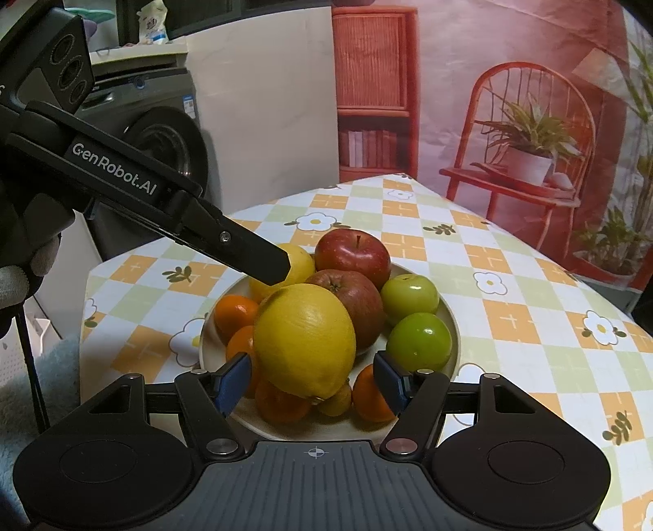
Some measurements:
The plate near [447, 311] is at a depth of 9in.
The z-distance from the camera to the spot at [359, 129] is 28in.
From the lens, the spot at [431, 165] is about 28in away.
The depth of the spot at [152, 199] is 4in.
